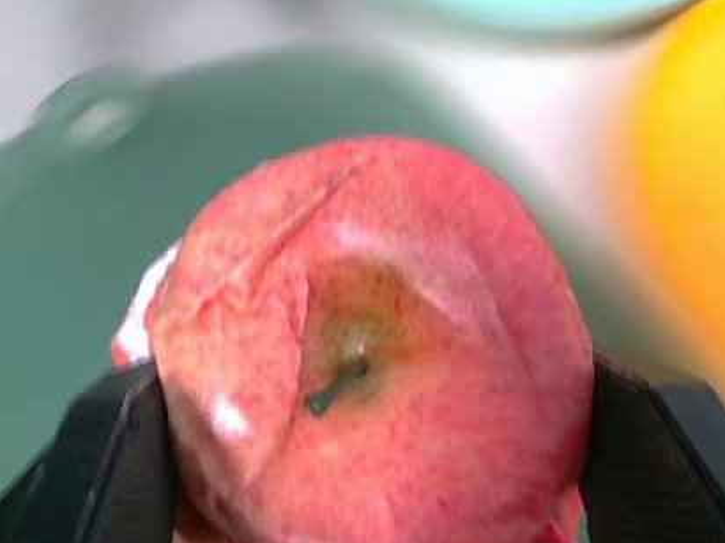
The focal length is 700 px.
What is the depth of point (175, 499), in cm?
8.8
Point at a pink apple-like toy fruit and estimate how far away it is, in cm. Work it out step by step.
Pixel: (363, 326)
Edges: (177, 455), (586, 329)
Span in the image = sqrt((586 - 177)^2 + (455 - 329)^2) = 428 px
Real span ≈ 5.4 cm
Distance from the camera = focal length * real span / span in the image = 700 * 5.4 / 428 = 8.8 cm
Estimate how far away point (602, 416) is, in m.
0.085
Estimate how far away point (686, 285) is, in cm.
19.1
